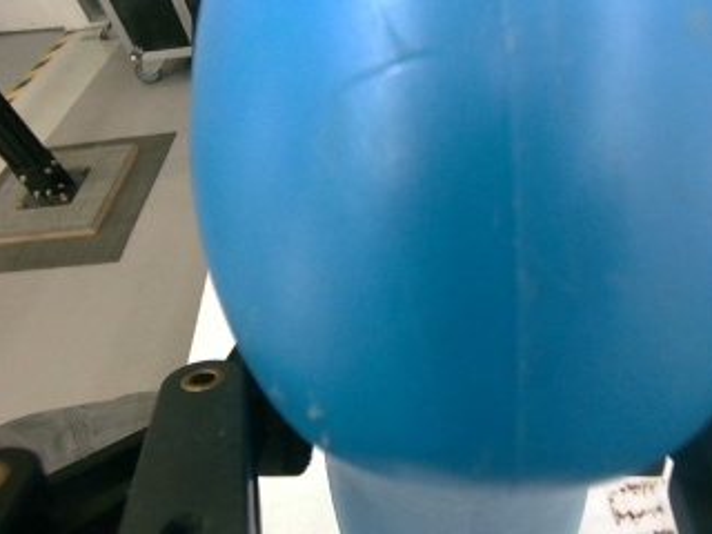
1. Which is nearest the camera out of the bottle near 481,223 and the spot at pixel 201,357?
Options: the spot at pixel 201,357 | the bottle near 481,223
the bottle near 481,223
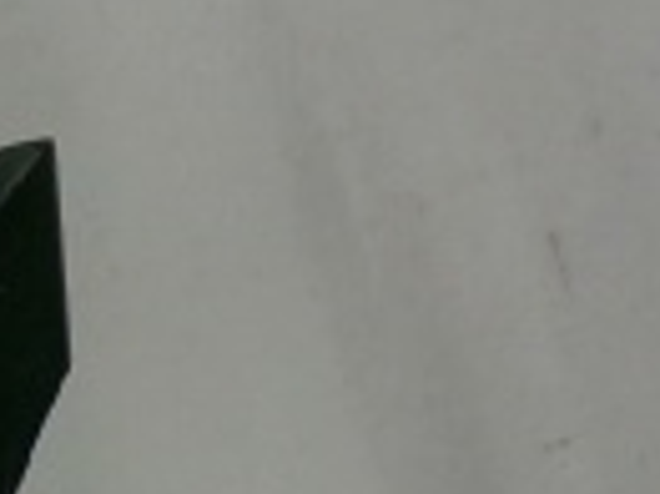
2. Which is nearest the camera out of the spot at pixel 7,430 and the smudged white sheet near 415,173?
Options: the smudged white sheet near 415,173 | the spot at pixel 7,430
the spot at pixel 7,430
